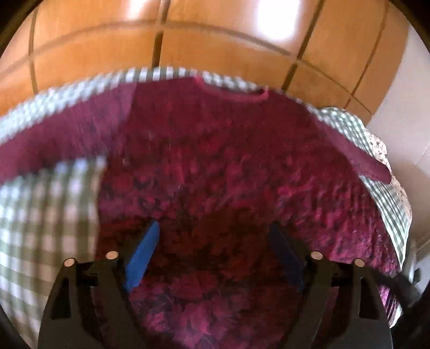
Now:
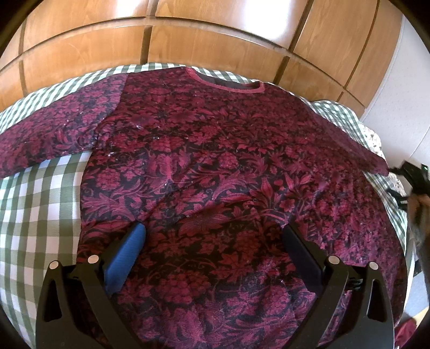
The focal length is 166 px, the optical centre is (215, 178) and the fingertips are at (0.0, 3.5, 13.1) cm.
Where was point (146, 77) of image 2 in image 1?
[156, 87]
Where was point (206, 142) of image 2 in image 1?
[213, 151]
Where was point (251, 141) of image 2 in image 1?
[254, 149]
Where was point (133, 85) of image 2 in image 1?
[143, 95]
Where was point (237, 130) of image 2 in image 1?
[242, 140]
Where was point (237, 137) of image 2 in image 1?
[242, 145]
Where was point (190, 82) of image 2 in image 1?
[198, 93]
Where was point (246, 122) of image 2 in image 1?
[251, 131]
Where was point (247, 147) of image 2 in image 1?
[251, 156]
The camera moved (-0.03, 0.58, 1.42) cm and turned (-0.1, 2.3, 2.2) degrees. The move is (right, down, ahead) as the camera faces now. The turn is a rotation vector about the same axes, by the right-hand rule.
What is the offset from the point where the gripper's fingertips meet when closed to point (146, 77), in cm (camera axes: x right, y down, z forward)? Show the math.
In image 1: (156, 87)
Lens distortion: large, but it has little effect on this depth
Corrected for the turn = (156, 87) rotated by (0.1, -2.3, -2.2) degrees = (145, 88)
Disparity in y = 88 - 77 = 11 px
Pixels from centre = 88 - 178 = -90 px
Depth = (focal length · move down - pixels from centre · move ahead) / disparity = (166 · 0.58 - (-90) · 1.42) / 11 = (96.28 - (-127.8)) / 11 = 224.08 / 11 = 20.4 cm
Right of the camera ≈ -10.6 cm
Down from the camera ≈ -15.6 cm
Offset = (right, down, depth) - fingertips = (-10.6, -15.6, 20.4) - (0.0, 3.5, 13.1) = (-10.6, -19.1, 7.3) cm
If I closed now, would that point be between the fingertips? no
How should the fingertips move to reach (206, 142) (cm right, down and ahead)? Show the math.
In image 1: (213, 151)
Lens distortion: small
Corrected for the turn = (213, 151) rotated by (0.1, -2.3, -2.2) degrees = (205, 151)
Disparity in y = 151 - 142 = 9 px, too small to triangulate
Depth ≈ 15.3 cm
Right of the camera = (x - centre x) · depth / focal length = (206 - 215) · 15.3 / 166 = -0.8 cm
Down from the camera = (y - centre y) · depth / focal length = (142 - 178) · 15.3 / 166 = -3.3 cm
Offset = (right, down, depth) - fingertips = (-0.8, -3.3, 15.3) - (0.0, 3.5, 13.1) = (-0.8, -6.8, 2.2) cm
If I closed now, would that point be between the fingertips? no
